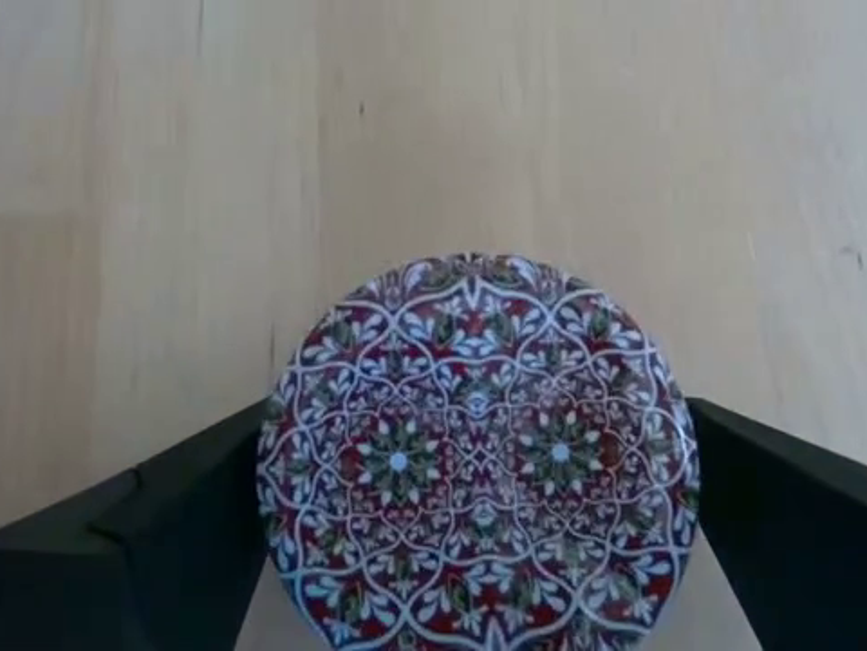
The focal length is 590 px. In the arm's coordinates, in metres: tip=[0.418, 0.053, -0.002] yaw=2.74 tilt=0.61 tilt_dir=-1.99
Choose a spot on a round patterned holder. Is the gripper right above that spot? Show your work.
Round patterned holder: pixel (477, 451)
Where the gripper would land: (493, 422)
Offset right in the image: about -0.005 m
Offset up in the image: about -0.006 m
Image right, in the arm's axes = (cos(yaw), sin(yaw)) = (cos(2.74), sin(2.74)) = (-0.920, 0.391)
Image up, in the arm's axes = (-sin(yaw), cos(yaw)) = (-0.391, -0.920)
Move = offset right * image right + offset up * image up = -0.005 * (-0.920, 0.391) + (-0.006) * (-0.391, -0.920) = (0.007, 0.004) m
New position = tip + move = (0.418, 0.053) + (0.007, 0.004) = (0.425, 0.057) m
Distance to move = sqrt(0.007^2 + 0.004^2) = 0.008 m
Lined up (within 0.02 m)? 0.008 < 0.02, so yes
